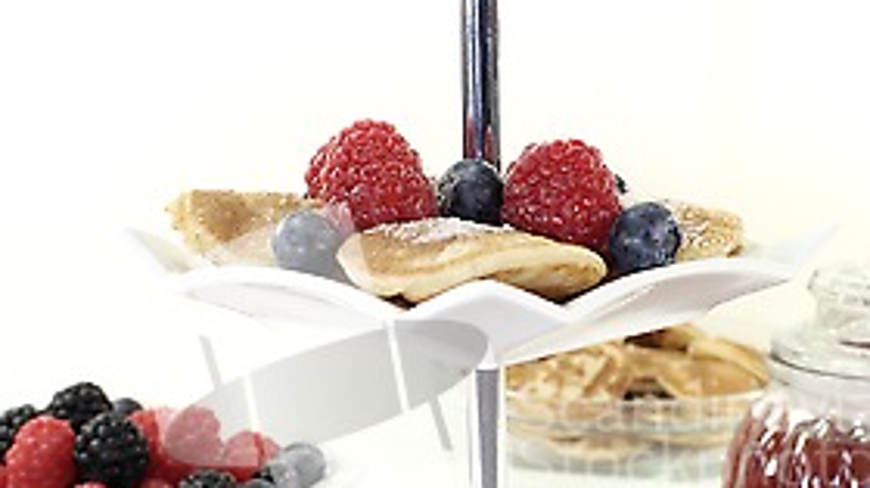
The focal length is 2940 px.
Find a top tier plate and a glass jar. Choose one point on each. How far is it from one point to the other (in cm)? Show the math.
Top tier plate: pixel (486, 299), depth: about 47.8 cm
Glass jar: pixel (865, 461), depth: about 68.5 cm
Gap in the image plane: about 9.2 cm
Depth gap = 68.5 - 47.8 = 20.7 cm
Distance = sqrt(gap in the image plane^2 + depth gap^2) = sqrt(9.2^2 + 20.7^2) = 22.7 cm
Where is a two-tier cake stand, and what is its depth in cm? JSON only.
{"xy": [483, 306], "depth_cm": 48.1}
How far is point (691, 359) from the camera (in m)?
0.85
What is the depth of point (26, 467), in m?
0.72
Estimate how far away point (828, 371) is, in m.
0.69
